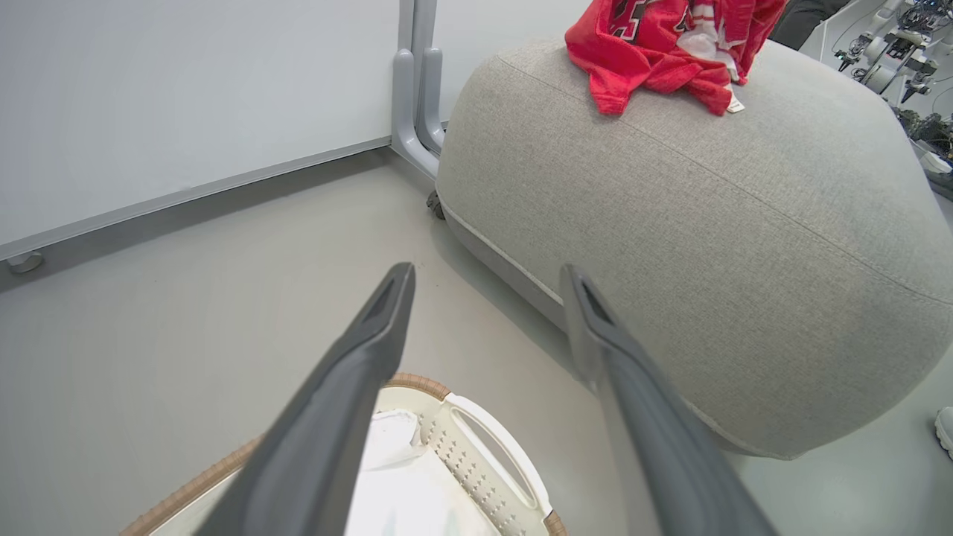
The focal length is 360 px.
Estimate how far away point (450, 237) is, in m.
0.661
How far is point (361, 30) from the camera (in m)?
0.550
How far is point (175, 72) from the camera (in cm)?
41.5
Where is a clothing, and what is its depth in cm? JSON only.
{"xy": [648, 51], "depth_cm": 34.4}
